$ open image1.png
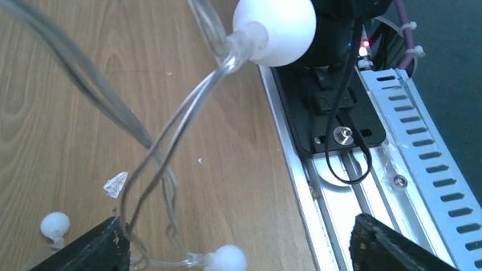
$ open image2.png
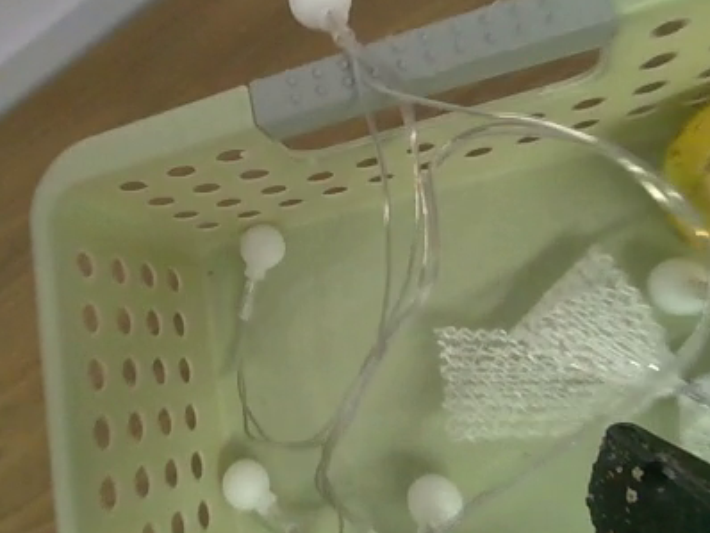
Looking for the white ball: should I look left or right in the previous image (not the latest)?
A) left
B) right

A) left

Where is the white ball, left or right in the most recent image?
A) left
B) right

B) right

